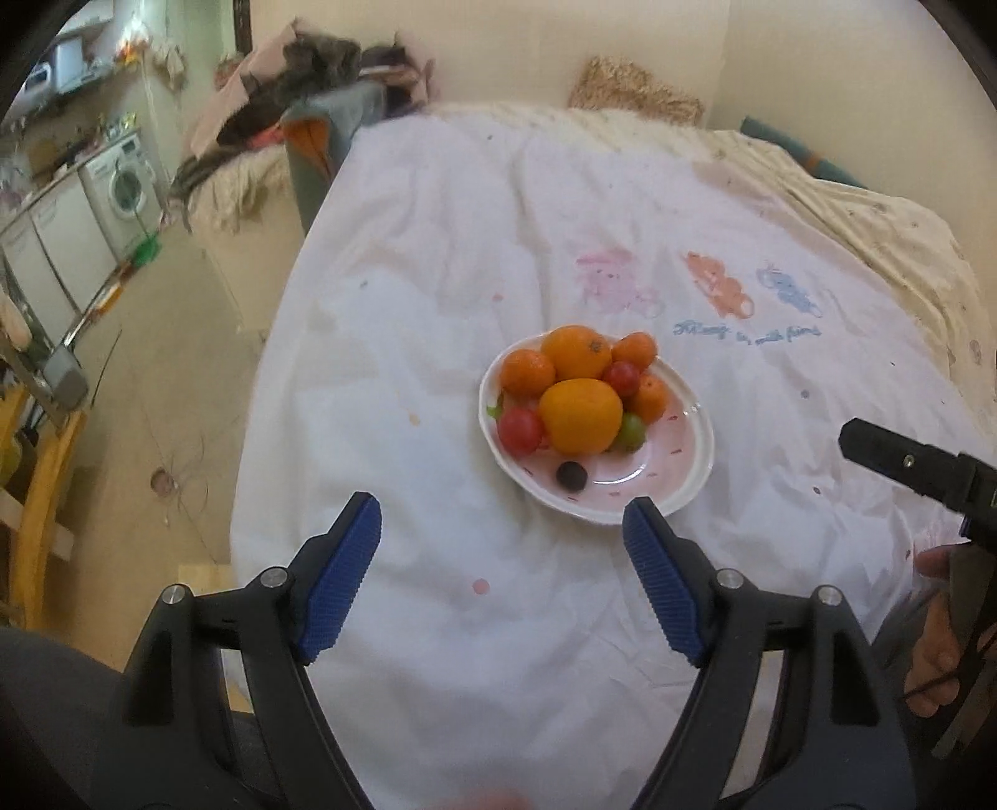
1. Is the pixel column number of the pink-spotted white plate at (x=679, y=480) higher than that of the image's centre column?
yes
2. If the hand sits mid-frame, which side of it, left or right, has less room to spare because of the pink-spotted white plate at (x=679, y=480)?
right
